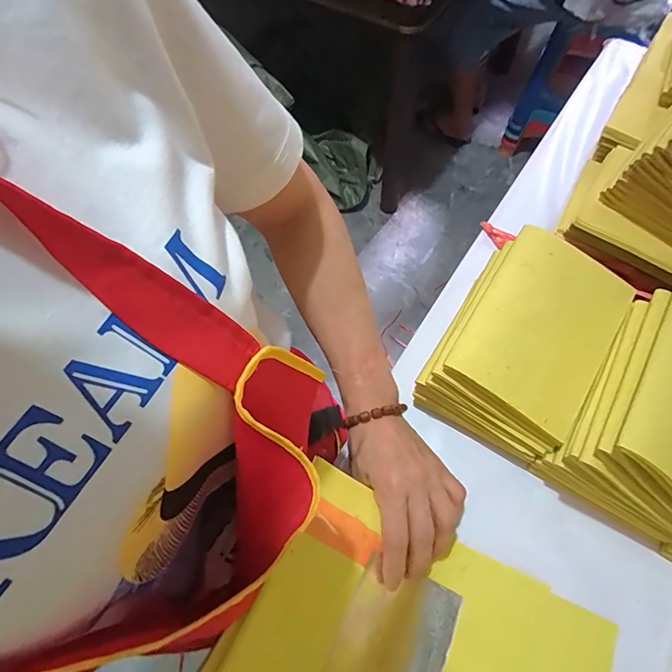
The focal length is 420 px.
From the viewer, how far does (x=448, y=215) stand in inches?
63.28

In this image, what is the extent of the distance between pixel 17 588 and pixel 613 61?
2.817ft

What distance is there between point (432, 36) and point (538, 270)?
57.87 inches

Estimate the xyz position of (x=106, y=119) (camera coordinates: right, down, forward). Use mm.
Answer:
(-88, -83, 165)

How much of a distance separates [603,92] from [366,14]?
747 mm

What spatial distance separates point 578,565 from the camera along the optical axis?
373mm

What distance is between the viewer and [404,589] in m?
0.32

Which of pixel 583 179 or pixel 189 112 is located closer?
pixel 189 112

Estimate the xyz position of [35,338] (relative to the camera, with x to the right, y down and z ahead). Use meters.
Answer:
(-0.097, 0.001, 0.139)

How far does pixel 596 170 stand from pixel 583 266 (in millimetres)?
196

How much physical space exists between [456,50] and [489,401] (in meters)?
1.57

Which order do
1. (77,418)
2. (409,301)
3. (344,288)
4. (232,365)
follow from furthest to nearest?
(409,301)
(344,288)
(232,365)
(77,418)

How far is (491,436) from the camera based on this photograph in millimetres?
371

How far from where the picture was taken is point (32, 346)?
0.14 m

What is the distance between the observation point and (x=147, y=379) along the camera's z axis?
0.16 m

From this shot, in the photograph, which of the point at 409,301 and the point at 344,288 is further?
the point at 409,301

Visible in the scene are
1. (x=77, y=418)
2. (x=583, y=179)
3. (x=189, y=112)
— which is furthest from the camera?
(x=583, y=179)

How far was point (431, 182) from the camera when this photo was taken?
159.4 cm

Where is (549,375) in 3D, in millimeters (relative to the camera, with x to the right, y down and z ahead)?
(178, 33, 347)

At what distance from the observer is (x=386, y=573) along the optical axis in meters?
0.30

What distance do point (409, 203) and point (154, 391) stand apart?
1633 millimetres

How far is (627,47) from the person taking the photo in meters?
0.63

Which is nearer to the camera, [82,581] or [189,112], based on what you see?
[82,581]
